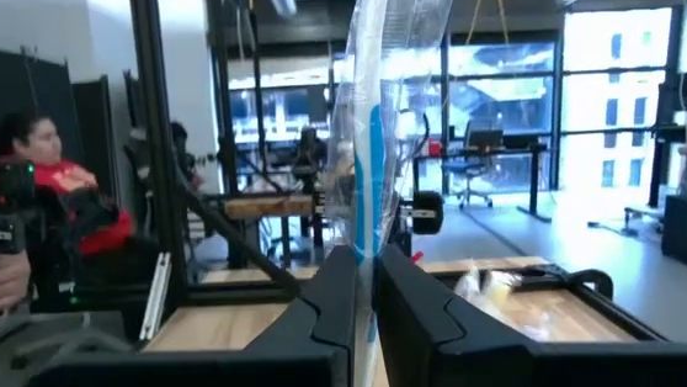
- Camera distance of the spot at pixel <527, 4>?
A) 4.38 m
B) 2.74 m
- A
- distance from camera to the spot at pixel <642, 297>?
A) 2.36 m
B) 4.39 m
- A
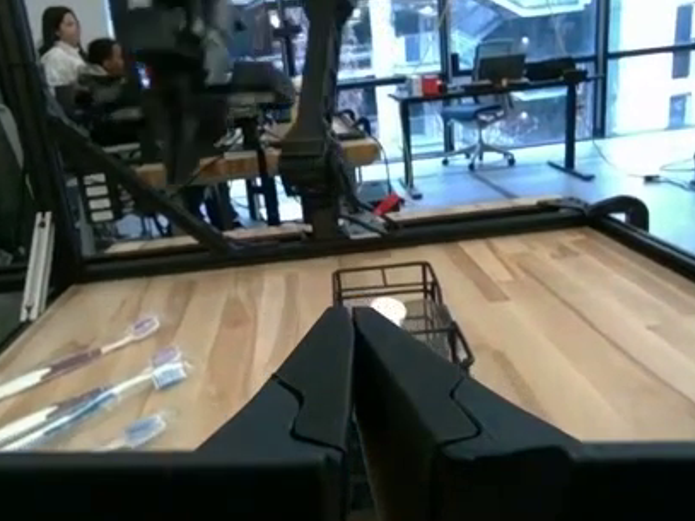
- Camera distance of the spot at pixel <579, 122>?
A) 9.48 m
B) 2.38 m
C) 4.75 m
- C
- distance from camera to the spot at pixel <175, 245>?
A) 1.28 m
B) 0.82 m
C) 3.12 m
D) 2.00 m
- B
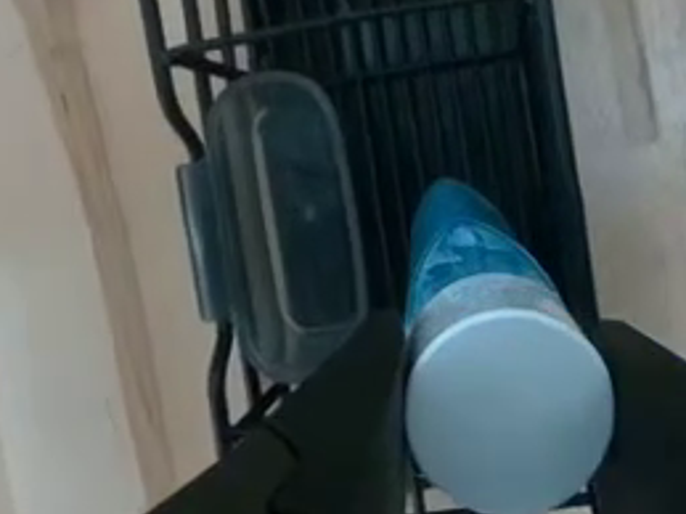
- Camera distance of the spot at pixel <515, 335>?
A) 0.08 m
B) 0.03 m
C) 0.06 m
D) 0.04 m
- A
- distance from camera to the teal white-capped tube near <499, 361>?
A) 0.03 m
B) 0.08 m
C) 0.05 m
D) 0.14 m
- B
